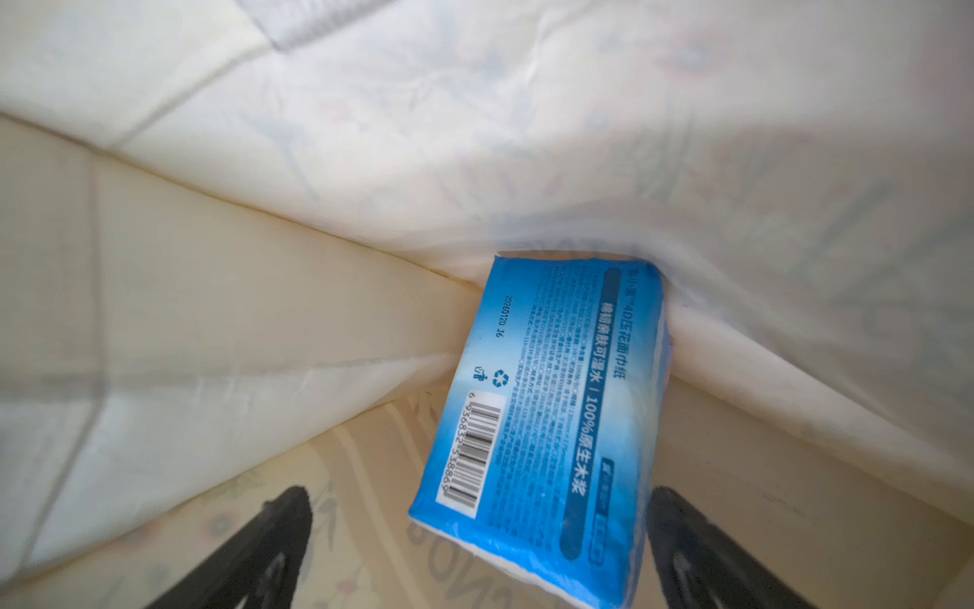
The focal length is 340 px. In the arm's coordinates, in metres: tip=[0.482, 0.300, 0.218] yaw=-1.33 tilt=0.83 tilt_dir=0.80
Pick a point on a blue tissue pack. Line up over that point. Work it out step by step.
Blue tissue pack: at (535, 476)
Where the gripper would land: (535, 469)
Gap right in the picture ~ 0.000 m
Gap up in the picture ~ -0.003 m
Picture right, in the arm's axes = (cos(yaw), sin(yaw)) = (cos(-1.33), sin(-1.33)) = (0.238, -0.971)
Picture up, in the arm's axes = (-sin(yaw), cos(yaw)) = (0.971, 0.238)
Move = gap right * picture right + gap up * picture up = 0.000 * (0.238, -0.971) + (-0.003) * (0.971, 0.238) = (-0.003, -0.001) m
Target = tip + move = (0.482, 0.300) + (-0.003, -0.001) = (0.479, 0.299) m
Length of the move = sqrt((-0.003)**2 + (-0.001)**2) = 0.003 m
Lined up already (within 0.02 m)? 0.003 < 0.02, so yes
